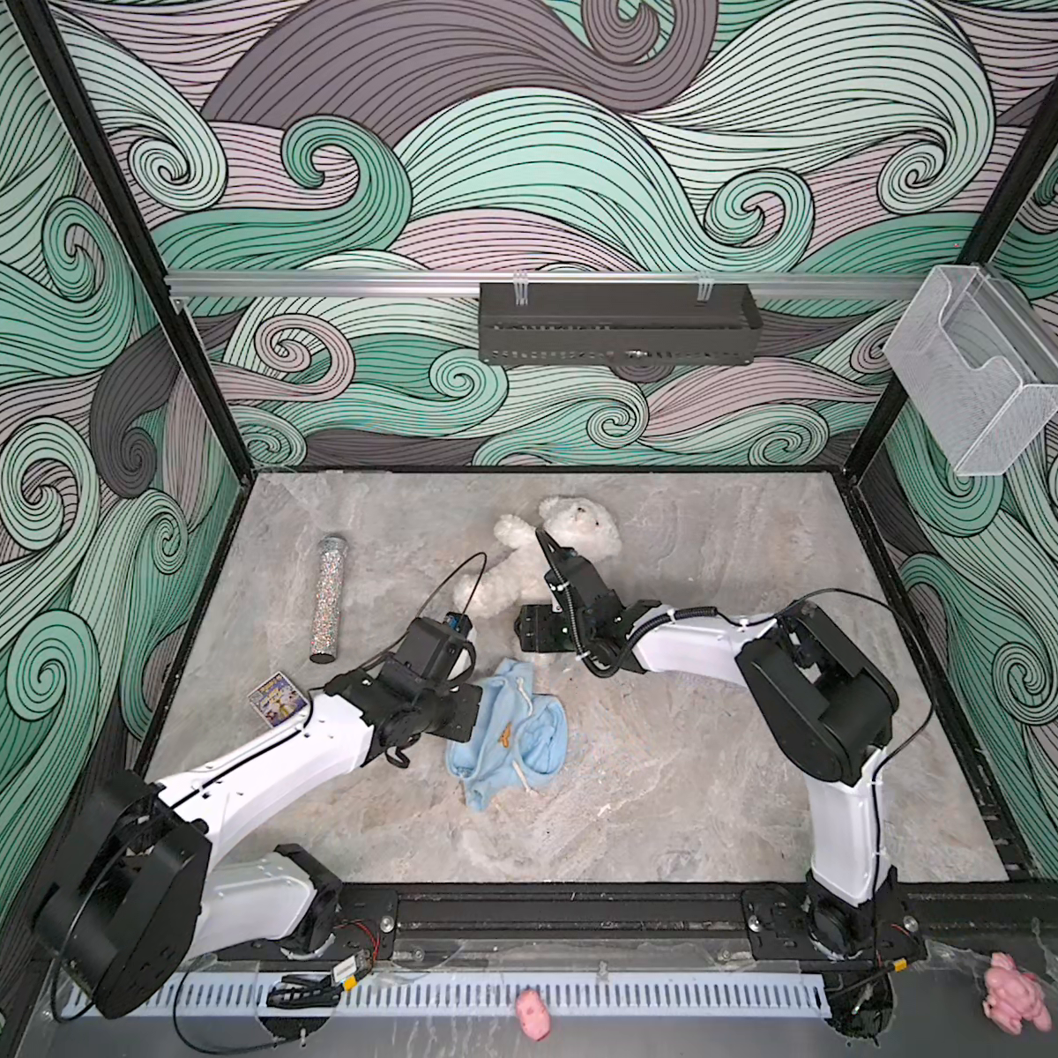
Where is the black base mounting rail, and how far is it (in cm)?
(1037, 924), 74.9 cm
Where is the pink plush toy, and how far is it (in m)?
(1014, 996), 0.674 m
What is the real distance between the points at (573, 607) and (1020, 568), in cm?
62.5
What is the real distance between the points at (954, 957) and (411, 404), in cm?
109.3
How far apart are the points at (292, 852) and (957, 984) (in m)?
0.749
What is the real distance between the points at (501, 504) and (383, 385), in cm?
30.0
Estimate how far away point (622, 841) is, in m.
0.815
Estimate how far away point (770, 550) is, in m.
1.118
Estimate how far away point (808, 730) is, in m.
0.515
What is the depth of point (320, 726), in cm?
55.6
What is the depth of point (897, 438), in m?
1.148
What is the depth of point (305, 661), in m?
0.963
